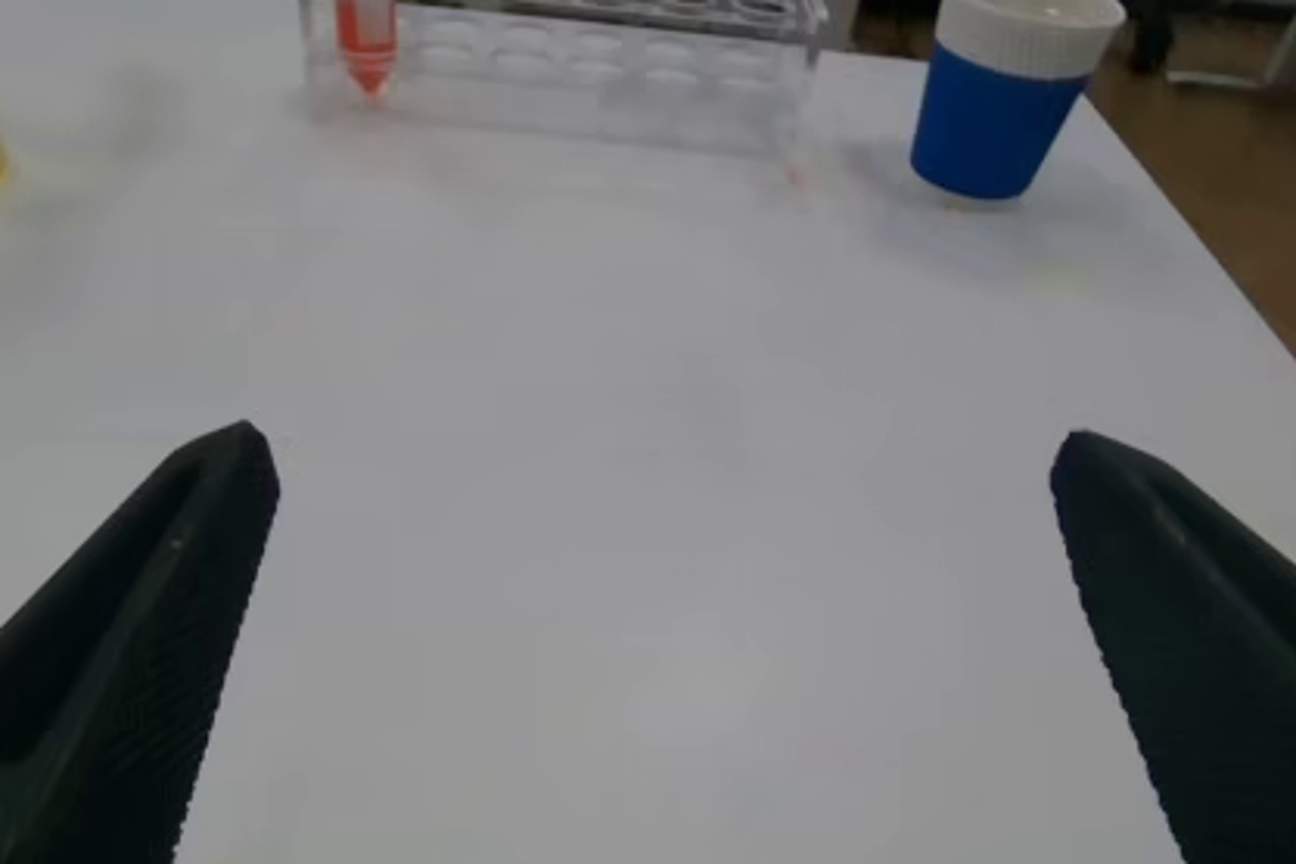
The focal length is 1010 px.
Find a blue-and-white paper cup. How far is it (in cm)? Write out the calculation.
Location: (1027, 23)
Edges: (930, 70), (1076, 97)
Span in the image = √((1076 − 930)² + (97 − 70)²) = 148 px
Physical span ≈ 6.4 cm
Distance from the camera = focal length × physical span ÷ span in the image = 1010 × 6.4 ÷ 148 = 43.7 cm
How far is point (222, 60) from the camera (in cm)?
53.1
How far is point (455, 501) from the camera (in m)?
0.317
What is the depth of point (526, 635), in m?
0.283
